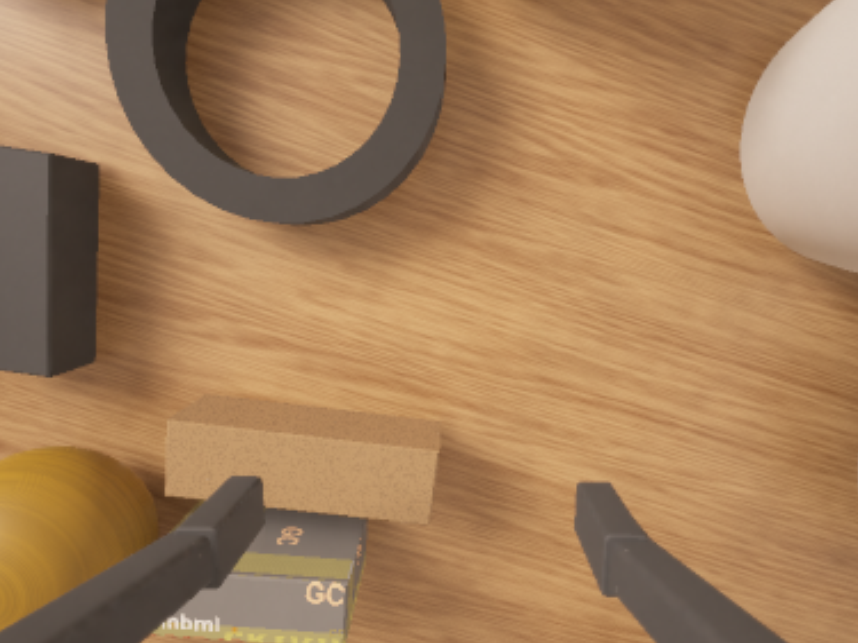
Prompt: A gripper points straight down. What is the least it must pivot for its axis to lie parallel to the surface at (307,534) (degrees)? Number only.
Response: 0

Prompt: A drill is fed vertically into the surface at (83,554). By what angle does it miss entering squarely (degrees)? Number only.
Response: 50

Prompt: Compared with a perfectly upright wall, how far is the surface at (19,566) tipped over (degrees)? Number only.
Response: 65

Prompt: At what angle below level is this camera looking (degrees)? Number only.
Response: 82

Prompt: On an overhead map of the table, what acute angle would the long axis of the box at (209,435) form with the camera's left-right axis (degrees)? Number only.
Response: 7

